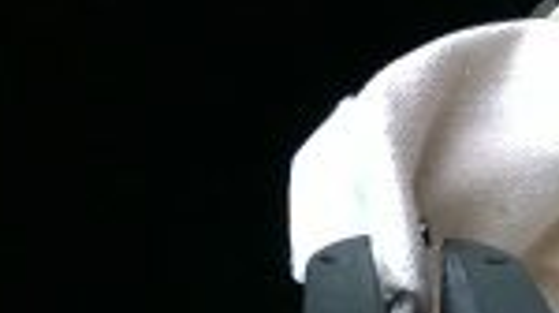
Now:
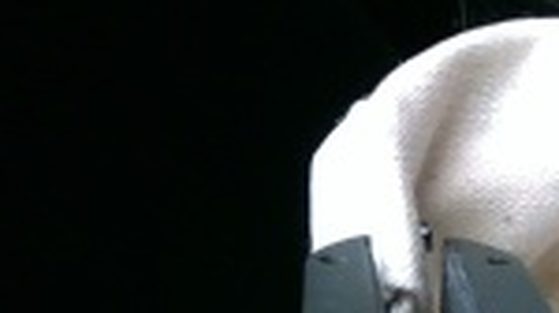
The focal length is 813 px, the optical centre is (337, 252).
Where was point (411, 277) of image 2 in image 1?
moved
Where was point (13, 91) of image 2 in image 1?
out of view
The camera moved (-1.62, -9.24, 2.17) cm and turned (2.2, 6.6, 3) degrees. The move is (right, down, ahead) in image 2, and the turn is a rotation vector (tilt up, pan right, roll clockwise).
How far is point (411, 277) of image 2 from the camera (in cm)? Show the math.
Match in image 1: it moved, so can't triangulate
Depth by eye ≈ 10.9 cm
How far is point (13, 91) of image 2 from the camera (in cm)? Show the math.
Match in image 1: out of view, so can't triangulate
Depth by eye ≈ 110.7 cm
